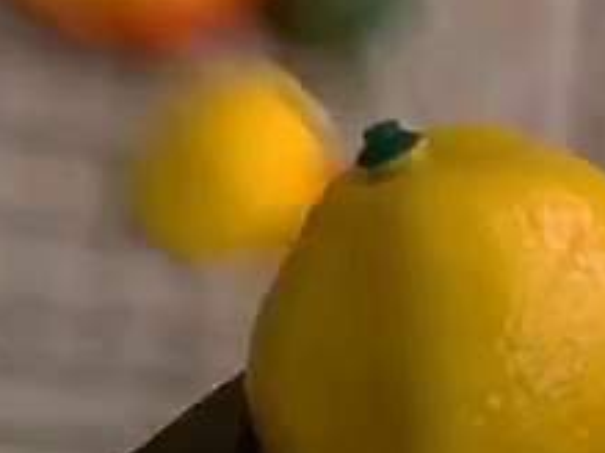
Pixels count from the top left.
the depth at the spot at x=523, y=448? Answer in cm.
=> 7.3 cm
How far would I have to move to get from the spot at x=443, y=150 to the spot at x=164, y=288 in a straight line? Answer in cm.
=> 22.3 cm
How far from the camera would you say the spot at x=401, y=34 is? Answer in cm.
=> 32.5 cm
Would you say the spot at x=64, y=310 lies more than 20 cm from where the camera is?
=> yes
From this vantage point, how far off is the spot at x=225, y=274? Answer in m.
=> 0.302 m
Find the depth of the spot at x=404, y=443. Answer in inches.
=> 3.0 in
